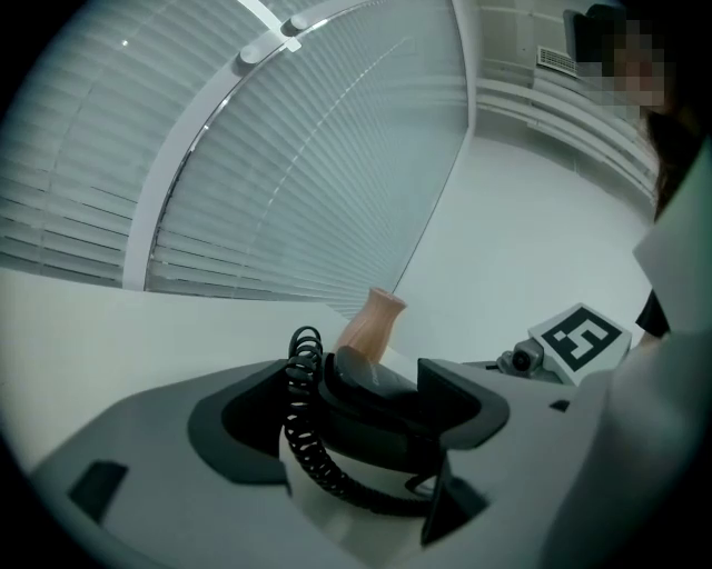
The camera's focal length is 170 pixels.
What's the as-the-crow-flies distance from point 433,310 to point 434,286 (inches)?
5.7 in
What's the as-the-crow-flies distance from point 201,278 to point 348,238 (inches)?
14.3 in
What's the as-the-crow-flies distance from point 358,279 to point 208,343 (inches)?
20.2 in
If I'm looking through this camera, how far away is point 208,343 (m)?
It's 0.152 m away.
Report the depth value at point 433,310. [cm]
About 93.3 cm.
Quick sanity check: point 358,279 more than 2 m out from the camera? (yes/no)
no
